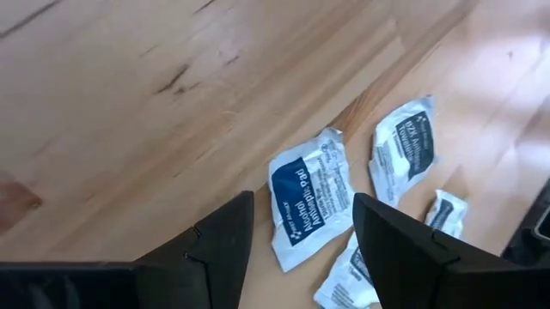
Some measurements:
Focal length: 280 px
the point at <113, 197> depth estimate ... 2.8 inches
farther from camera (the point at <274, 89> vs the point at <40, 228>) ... The point at <274, 89>
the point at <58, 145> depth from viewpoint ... 2.5 inches
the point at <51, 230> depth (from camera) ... 2.6 inches
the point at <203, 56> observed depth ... 3.0 inches
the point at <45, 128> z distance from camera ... 2.4 inches
